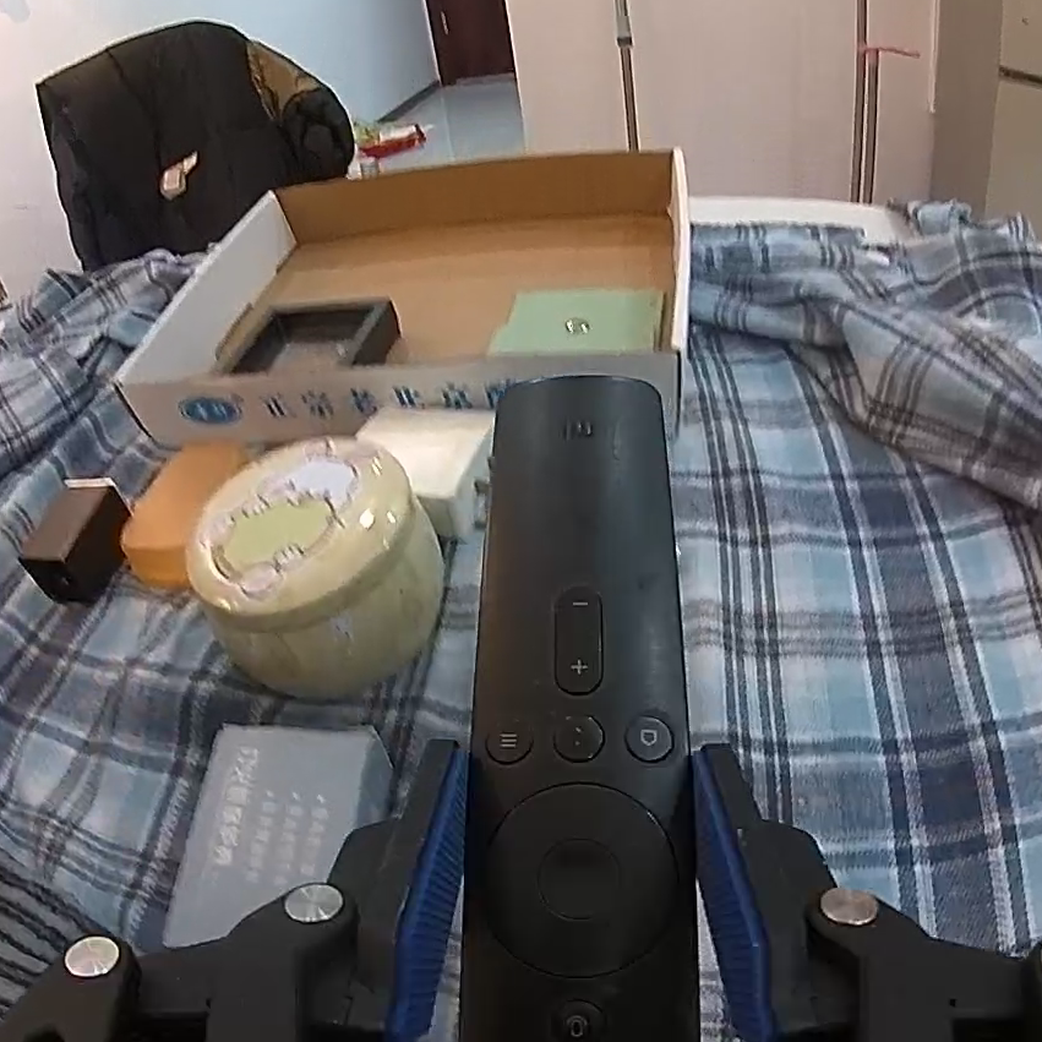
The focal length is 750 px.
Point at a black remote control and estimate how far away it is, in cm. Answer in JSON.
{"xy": [579, 681], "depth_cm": 12.5}
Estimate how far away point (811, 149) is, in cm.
143.8
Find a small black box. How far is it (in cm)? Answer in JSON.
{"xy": [72, 541], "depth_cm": 23.4}
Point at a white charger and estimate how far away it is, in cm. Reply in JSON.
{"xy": [426, 449], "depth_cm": 25.2}
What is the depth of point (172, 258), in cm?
44.0
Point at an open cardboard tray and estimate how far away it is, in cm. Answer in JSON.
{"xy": [678, 240], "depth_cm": 30.3}
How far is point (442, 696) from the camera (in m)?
0.210
